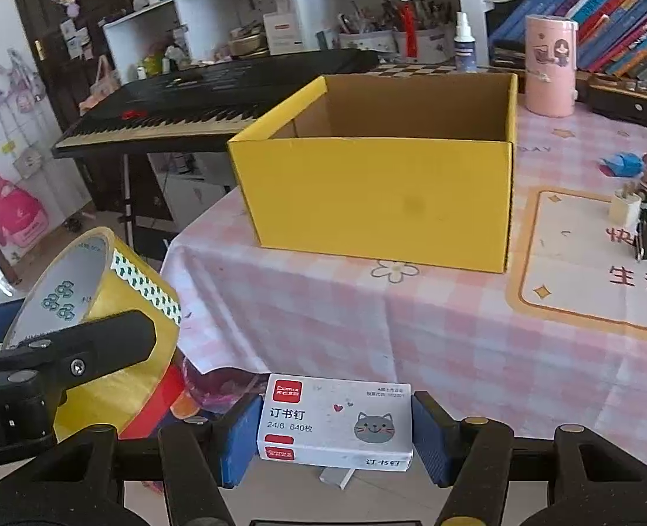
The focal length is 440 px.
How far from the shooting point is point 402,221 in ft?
1.123

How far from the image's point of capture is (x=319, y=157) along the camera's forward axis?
33.5 cm

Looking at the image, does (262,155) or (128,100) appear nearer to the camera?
(262,155)

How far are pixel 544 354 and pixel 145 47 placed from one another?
1536 millimetres

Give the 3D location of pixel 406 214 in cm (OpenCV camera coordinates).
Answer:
(6.5, -3.8, 33.7)

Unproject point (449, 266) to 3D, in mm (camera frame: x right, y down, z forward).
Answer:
(104, 2, 354)

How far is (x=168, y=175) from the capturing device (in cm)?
147.2

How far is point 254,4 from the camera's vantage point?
3.773ft

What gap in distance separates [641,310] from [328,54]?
79.5 cm

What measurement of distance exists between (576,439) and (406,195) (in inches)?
10.43

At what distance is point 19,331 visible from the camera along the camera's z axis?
0.162 metres

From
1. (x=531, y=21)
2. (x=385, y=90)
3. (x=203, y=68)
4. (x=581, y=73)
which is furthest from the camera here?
(x=203, y=68)

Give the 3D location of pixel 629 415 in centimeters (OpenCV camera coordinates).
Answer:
(24.3, 11.6, 26.9)

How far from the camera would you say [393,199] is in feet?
1.092

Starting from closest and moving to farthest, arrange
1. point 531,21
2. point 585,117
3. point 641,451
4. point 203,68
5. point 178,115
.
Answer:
point 641,451, point 531,21, point 585,117, point 178,115, point 203,68

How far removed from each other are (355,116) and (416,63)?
0.350m

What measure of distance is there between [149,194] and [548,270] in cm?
200.6

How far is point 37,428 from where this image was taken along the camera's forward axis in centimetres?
8.2

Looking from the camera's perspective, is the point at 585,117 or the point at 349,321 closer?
the point at 349,321

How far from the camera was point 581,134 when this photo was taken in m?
0.531

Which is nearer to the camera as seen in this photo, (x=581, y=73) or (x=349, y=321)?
(x=349, y=321)

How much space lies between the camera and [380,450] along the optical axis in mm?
120

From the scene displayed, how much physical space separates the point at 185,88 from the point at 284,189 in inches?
30.28
